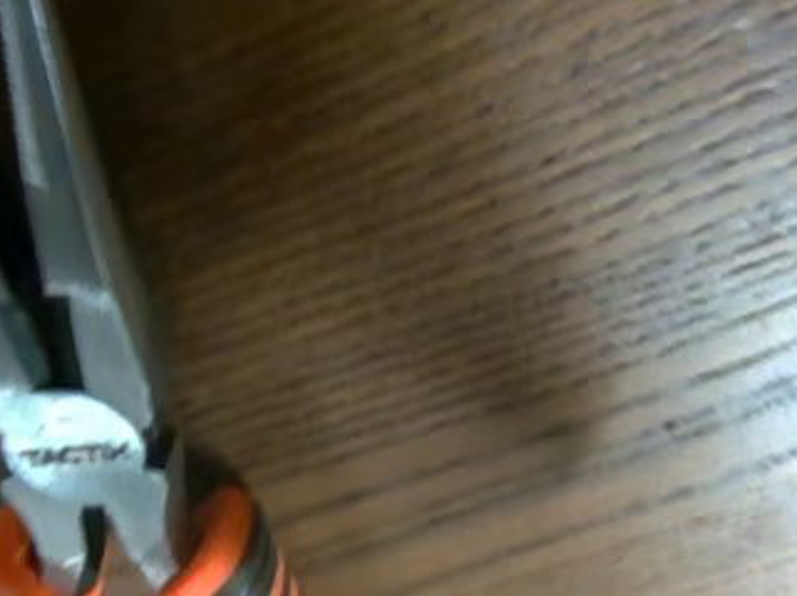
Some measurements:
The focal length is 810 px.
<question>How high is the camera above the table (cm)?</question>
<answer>9.0 cm.</answer>
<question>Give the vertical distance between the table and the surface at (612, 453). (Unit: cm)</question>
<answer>0.0 cm.</answer>
